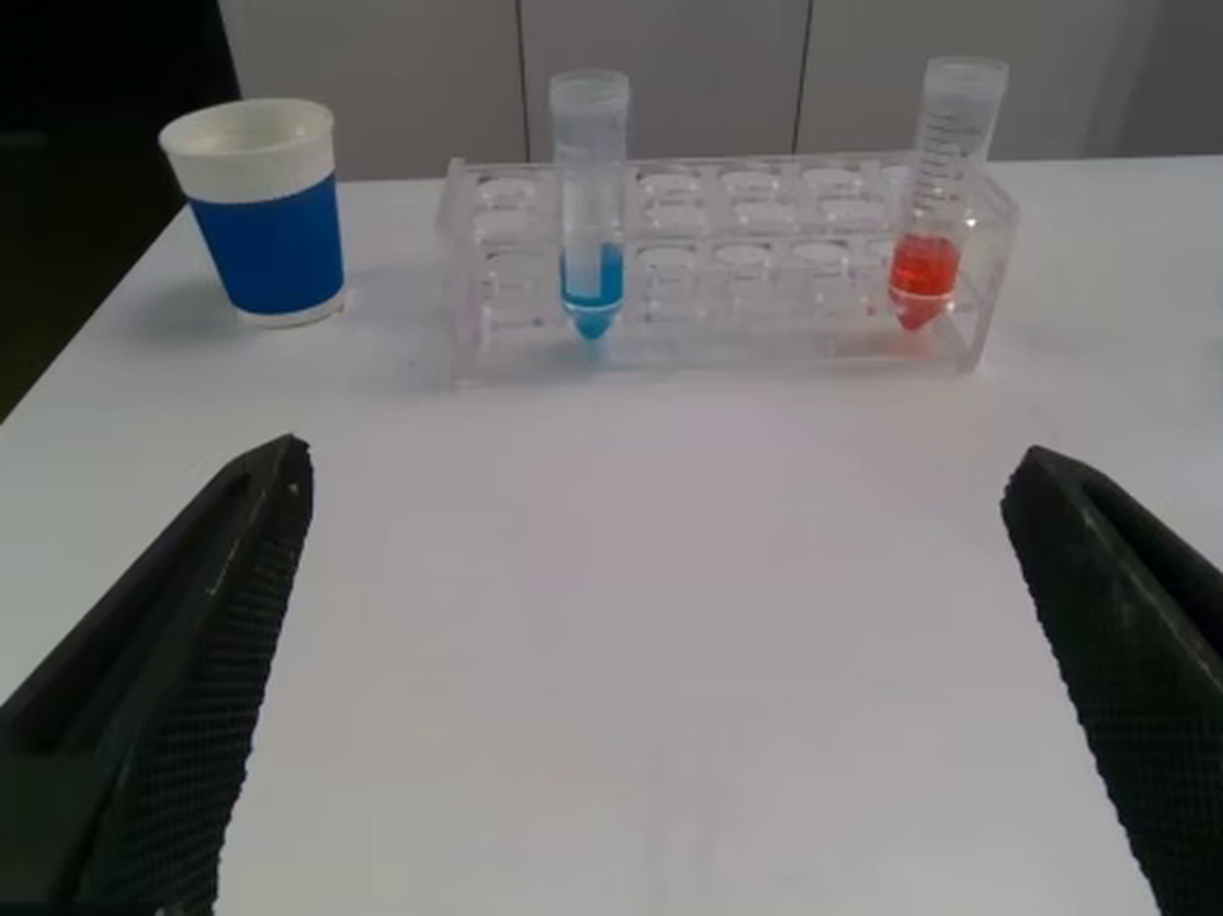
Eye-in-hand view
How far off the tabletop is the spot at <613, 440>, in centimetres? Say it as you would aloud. zero centimetres
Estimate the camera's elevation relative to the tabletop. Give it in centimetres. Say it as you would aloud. twenty-three centimetres
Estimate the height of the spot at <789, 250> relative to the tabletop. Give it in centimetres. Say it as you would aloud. five centimetres
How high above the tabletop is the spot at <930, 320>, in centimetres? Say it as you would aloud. two centimetres
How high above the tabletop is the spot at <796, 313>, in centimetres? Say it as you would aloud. two centimetres
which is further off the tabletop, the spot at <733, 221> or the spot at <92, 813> the spot at <92, 813>
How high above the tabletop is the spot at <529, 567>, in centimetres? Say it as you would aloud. zero centimetres
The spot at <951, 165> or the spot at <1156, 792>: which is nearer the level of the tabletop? the spot at <951, 165>
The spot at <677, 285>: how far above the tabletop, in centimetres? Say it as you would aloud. four centimetres
